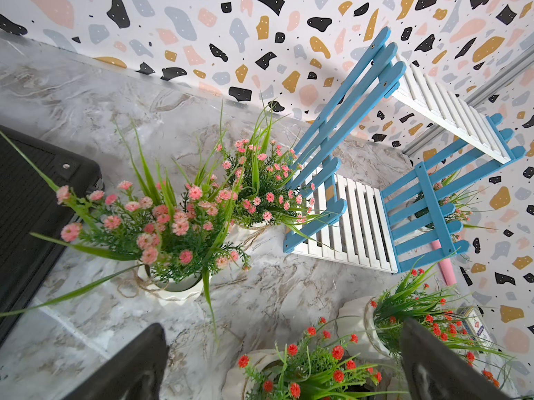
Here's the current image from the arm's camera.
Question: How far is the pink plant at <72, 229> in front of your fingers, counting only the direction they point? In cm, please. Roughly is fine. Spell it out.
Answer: Six centimetres

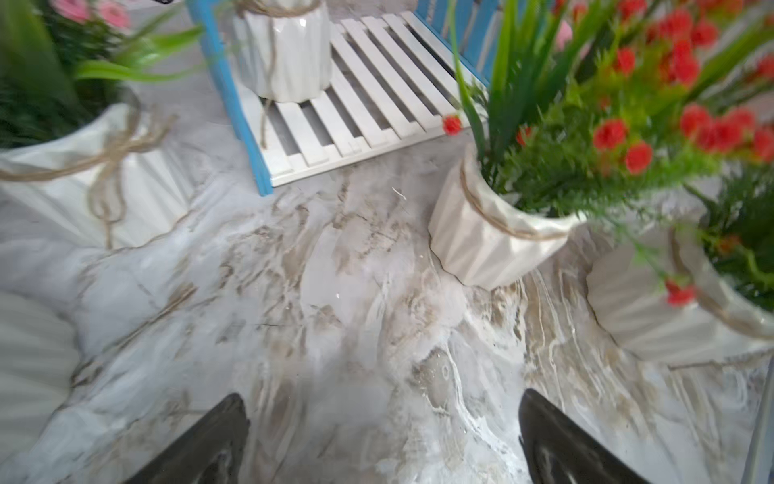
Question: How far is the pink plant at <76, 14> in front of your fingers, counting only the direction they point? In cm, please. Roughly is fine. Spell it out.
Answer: Eight centimetres

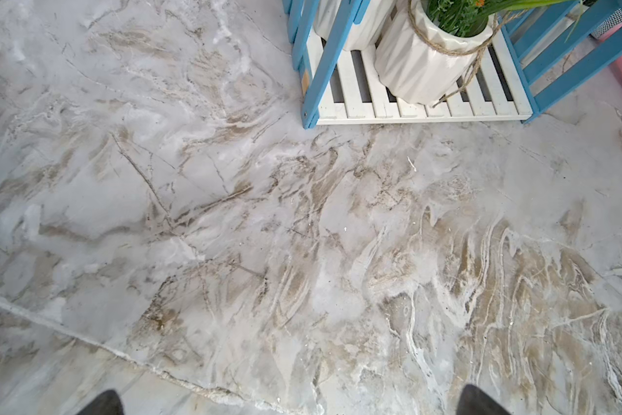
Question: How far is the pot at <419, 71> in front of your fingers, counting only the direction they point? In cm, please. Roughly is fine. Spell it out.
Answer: Twenty-eight centimetres

